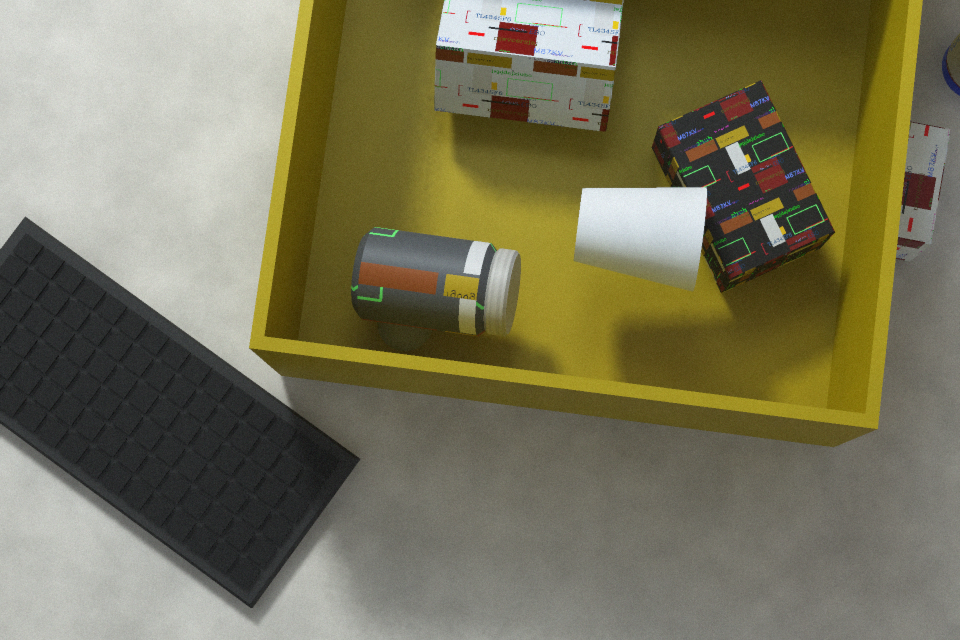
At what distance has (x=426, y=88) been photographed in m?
1.42

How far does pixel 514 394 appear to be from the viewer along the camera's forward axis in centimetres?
130.7

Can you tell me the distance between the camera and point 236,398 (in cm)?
138.1

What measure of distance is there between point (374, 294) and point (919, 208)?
0.38 metres

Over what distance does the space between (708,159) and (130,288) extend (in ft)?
1.40

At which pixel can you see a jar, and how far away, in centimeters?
(435, 282), 130.2 centimeters

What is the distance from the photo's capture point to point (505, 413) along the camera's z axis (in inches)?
54.85

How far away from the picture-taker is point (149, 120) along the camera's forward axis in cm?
142.7

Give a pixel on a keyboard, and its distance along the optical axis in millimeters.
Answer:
[156,419], 1380 millimeters

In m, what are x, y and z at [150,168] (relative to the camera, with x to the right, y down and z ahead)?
(-0.242, -0.111, 1.422)

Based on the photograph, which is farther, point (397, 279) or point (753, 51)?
point (753, 51)

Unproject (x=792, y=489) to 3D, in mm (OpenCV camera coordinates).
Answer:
(223, 121, 1382)

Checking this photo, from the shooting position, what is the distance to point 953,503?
137.9 cm

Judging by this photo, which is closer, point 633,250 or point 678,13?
point 633,250

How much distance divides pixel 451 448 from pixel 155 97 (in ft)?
1.11

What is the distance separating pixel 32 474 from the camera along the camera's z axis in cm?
139.4

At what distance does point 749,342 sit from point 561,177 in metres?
0.18

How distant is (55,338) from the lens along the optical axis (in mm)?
1389
